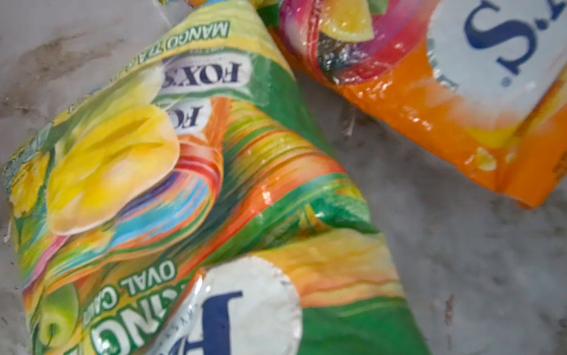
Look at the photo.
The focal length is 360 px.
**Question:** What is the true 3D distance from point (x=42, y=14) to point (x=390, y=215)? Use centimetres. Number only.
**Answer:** 18.0

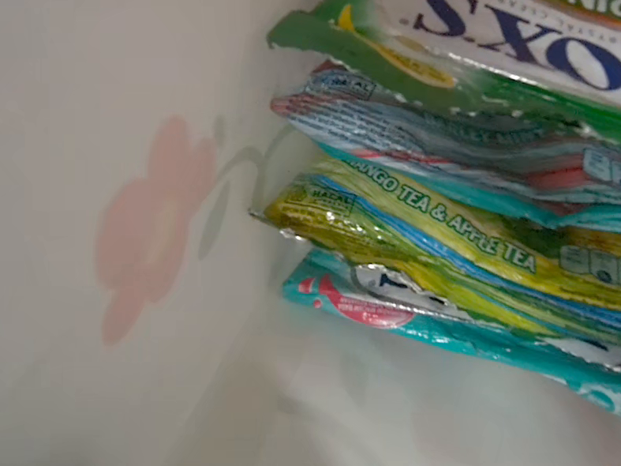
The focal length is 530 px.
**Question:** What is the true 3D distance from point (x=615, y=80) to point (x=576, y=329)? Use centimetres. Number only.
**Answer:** 7.0

